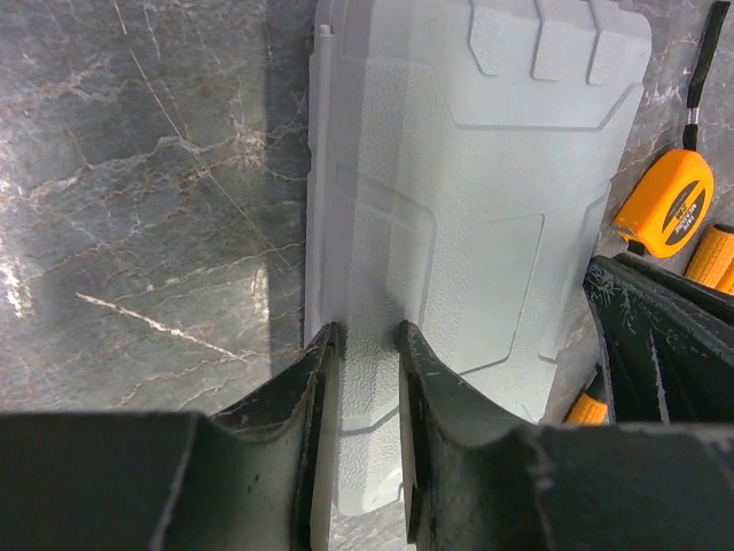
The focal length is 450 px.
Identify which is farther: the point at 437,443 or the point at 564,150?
the point at 564,150

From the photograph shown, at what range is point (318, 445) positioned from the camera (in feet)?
0.317

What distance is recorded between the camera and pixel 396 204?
0.127 metres

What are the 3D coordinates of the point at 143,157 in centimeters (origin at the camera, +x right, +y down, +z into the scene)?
(-6.8, -3.5, 13.2)

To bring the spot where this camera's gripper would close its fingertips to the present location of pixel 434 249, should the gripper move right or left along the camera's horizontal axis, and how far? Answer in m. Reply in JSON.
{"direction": "right", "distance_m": 0.021}

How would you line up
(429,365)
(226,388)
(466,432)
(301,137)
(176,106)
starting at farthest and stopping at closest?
(226,388), (301,137), (176,106), (429,365), (466,432)

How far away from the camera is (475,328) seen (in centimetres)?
16.5

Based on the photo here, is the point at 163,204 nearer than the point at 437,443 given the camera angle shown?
No

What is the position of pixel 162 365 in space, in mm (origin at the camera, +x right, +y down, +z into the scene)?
(-77, 32, 163)

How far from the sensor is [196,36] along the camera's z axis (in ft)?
0.413

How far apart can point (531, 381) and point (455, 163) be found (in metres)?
0.115

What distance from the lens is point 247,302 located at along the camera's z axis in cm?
16.9

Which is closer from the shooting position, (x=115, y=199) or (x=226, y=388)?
(x=115, y=199)

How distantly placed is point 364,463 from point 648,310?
118 millimetres

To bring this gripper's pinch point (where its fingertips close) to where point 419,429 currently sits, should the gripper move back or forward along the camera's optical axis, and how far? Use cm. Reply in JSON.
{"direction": "back", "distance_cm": 5.6}

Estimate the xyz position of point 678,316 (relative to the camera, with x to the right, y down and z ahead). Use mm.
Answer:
(104, 13, 152)

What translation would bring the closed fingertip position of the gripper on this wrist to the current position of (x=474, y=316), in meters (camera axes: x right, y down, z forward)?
(0.038, -0.005, 0.013)

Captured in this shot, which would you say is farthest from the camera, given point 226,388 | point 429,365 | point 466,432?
point 226,388

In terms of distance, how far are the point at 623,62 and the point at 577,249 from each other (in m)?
0.067

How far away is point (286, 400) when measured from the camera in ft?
0.279

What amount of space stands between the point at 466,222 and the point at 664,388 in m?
0.096

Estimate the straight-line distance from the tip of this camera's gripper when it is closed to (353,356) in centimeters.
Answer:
1.0

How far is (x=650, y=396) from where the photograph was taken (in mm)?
167

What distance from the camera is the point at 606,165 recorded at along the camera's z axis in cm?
16.4

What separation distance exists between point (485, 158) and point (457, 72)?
2.7cm

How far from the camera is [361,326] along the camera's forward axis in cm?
13.9

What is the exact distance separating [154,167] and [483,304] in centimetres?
11.7
